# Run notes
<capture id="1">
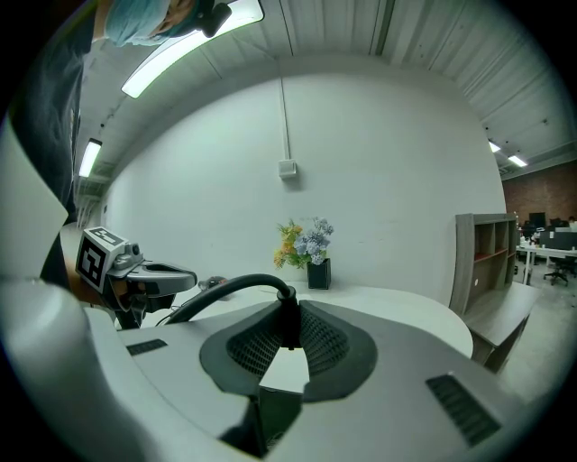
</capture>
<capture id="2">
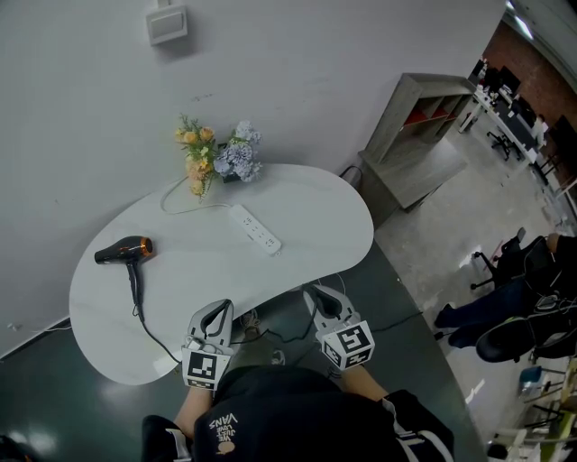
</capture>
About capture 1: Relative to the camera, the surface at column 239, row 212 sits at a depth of 77.1 cm.
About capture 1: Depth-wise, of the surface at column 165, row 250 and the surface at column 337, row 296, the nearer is the surface at column 337, row 296.
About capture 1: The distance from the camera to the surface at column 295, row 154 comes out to 70.3 cm.
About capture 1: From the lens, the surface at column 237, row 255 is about 78.0 cm away.
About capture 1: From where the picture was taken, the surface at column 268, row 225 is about 73.8 cm away.
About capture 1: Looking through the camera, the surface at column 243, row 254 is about 77.2 cm away.
